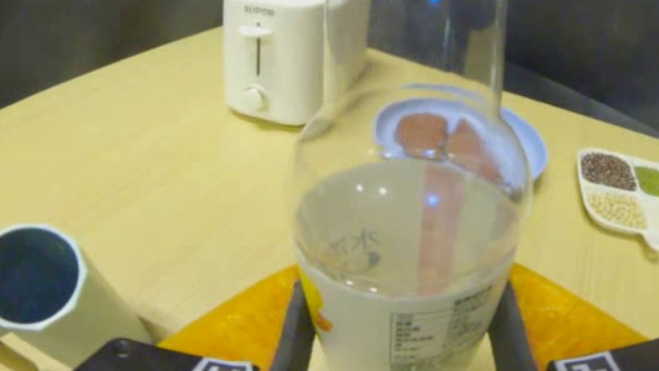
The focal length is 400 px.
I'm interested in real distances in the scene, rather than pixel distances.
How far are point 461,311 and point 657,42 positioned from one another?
693 mm

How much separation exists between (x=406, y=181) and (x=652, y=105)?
735 millimetres

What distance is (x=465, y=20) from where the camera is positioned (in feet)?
0.23

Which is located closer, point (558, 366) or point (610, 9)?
point (558, 366)

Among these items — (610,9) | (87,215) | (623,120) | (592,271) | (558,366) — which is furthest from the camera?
(623,120)

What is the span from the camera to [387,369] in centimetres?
11.6

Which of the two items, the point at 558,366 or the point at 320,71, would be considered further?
the point at 320,71

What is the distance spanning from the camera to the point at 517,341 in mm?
93

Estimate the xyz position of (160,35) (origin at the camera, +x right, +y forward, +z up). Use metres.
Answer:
(-0.389, 0.779, 0.350)

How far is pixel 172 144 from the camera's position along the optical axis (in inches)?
17.24

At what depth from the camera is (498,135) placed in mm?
86

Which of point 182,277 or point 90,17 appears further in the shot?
point 90,17

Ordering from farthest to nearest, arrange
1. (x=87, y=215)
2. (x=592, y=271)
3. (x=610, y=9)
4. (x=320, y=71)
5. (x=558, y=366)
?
(x=610, y=9) > (x=320, y=71) > (x=87, y=215) > (x=592, y=271) > (x=558, y=366)

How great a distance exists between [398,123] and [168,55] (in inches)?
26.50

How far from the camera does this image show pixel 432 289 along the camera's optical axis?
0.09 meters

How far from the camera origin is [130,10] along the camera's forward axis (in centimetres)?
68.4

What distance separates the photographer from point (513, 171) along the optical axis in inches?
3.44

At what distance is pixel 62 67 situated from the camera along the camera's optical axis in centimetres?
62.8

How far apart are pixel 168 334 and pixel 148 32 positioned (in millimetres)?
745

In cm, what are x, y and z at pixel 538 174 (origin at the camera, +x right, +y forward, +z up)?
(20.3, 36.1, 0.5)

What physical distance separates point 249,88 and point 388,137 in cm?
38.9

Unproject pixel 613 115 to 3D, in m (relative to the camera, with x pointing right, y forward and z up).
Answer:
(0.526, 0.609, 0.129)

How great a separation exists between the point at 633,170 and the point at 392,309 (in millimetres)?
442
